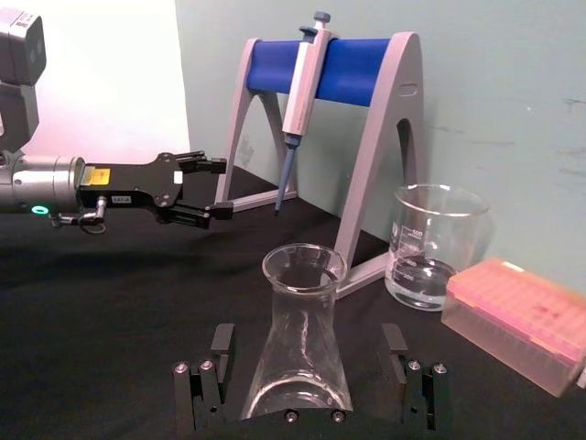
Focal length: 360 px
Operator: In this photo, does the pink pipette tip box @ <517, 307> lie less than 0.5 meters from the point the shot was taken from? (Y/N)
Robot: Y
Operator: In this photo, does the erlenmeyer flask @ <298, 362> lie less than 0.5 meters from the point the shot was taken from? (Y/N)
Robot: Y
Operator: In this photo, does the spot at pixel <324, 105> lie less than 1 meter from the point the shot was taken from? (Y/N)
Robot: Y
Operator: In this photo, does the spot at pixel <519, 13> lie less than 0.2 meters from the point the shot was taken from? (Y/N)
Robot: N
